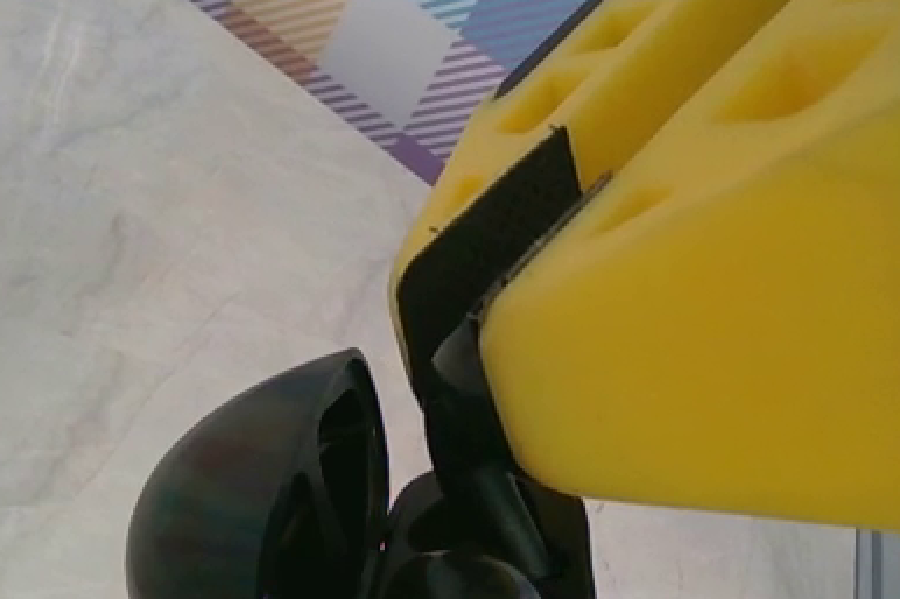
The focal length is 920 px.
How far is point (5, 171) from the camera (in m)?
0.437
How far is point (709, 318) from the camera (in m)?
0.059
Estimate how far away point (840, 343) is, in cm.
5.7
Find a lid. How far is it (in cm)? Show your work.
Position in the image: (257, 525)
Endpoints: (137, 508), (369, 568)
Size in the image = sqrt((369 - 137)^2 + (568 - 508)^2) = 240 px
Physical size ≈ 2.1 cm
Depth = focal length * physical size / size in the image = 920 * 2.1 / 240 = 8.1 cm
